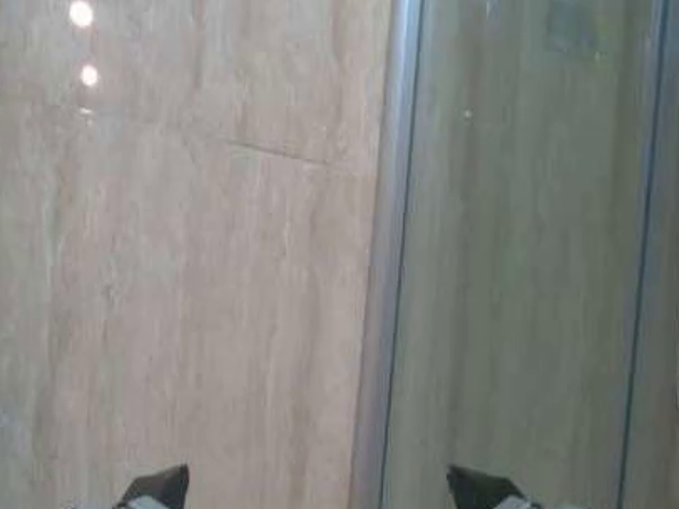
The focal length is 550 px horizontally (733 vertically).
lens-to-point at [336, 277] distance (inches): 31.0
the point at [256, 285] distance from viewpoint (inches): 28.9
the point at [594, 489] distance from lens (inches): 18.8
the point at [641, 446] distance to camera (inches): 17.5
